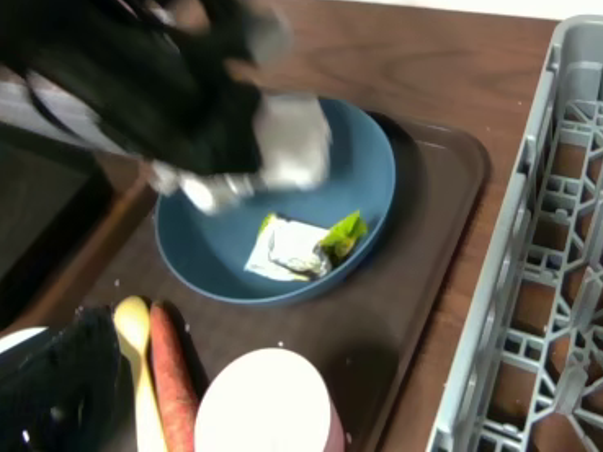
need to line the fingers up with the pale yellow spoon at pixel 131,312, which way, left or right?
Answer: Left.
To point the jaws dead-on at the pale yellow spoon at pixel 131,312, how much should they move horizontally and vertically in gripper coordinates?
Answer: 19 centimeters left, 22 centimeters down.
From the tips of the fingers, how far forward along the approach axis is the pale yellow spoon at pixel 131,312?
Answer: 26 centimeters.
